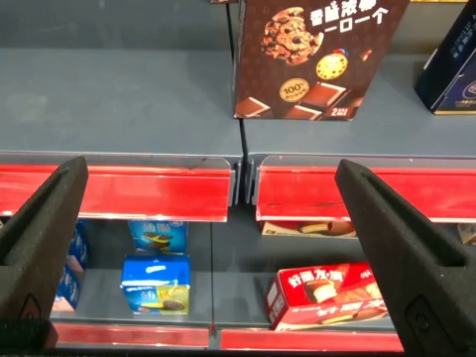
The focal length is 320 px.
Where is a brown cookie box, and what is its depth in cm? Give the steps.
Position in the image: (317, 55)
Endpoints: (236, 57), (381, 60)
Span in pixels = sqrt((381 - 236)^2 + (60 - 57)^2) = 145 px
Actual span ≈ 8.8 cm
Depth = focal length * actual span / span in pixels = 320 * 8.8 / 145 = 19.4 cm
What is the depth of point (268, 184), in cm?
21.6
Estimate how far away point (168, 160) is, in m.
0.221
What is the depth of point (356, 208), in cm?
10.8
